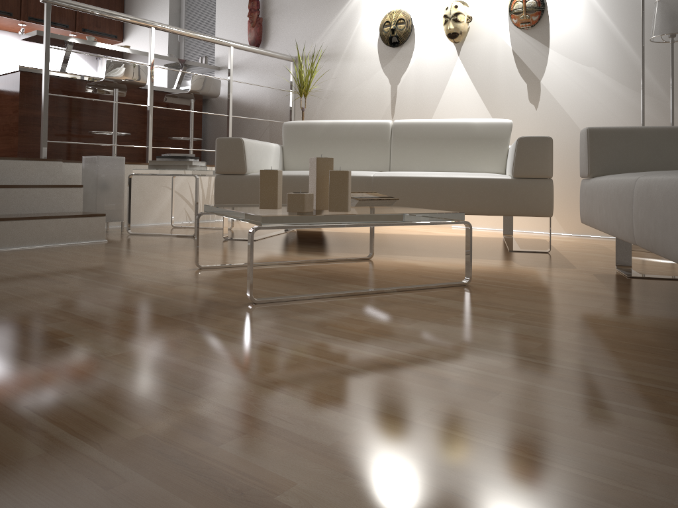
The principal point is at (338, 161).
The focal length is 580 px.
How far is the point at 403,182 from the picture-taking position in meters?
2.95

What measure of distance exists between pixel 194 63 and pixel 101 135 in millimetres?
1201

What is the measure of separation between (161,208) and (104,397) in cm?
348

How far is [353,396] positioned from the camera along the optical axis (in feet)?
3.15

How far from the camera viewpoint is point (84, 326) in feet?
4.53

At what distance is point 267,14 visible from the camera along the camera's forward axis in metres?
5.71

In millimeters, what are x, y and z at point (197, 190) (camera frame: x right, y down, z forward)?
(-842, 176, 3453)

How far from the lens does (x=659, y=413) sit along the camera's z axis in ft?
2.97

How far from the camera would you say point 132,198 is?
4098mm

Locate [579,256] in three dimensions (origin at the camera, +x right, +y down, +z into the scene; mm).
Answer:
(1160, 458, 2793)

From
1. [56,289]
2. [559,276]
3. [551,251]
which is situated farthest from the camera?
[551,251]

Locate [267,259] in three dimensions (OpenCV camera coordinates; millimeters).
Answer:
(-314, 430, 2537)

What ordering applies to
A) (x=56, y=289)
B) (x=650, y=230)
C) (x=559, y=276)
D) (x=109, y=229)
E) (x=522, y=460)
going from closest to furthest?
(x=522, y=460) < (x=650, y=230) < (x=56, y=289) < (x=559, y=276) < (x=109, y=229)

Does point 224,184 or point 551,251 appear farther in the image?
point 224,184

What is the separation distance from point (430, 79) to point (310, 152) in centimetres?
136

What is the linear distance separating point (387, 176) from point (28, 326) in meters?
1.91

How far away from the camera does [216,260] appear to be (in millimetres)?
2476

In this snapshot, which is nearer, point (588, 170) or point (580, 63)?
point (588, 170)

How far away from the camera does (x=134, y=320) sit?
4.73 feet

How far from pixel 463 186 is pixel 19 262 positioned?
200cm

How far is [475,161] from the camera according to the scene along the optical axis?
11.3 ft

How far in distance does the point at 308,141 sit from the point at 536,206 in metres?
1.52

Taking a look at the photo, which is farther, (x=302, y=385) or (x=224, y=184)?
(x=224, y=184)
